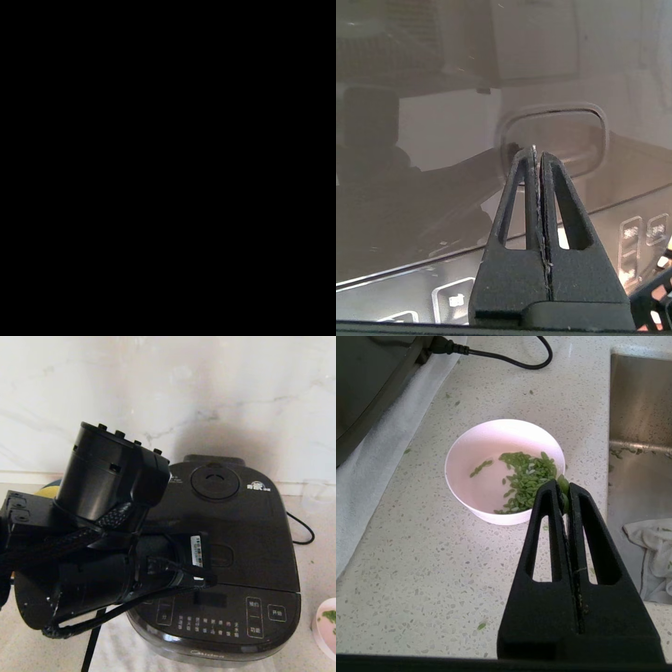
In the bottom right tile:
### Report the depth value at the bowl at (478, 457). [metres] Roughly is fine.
About 0.34 metres.

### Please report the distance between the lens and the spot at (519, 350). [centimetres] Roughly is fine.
46 centimetres, roughly.

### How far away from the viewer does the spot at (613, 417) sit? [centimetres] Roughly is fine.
The depth is 56 centimetres.

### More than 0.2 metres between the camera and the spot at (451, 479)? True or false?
true

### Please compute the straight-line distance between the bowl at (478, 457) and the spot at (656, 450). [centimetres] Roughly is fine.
~43 centimetres

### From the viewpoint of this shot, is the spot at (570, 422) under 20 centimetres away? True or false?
false

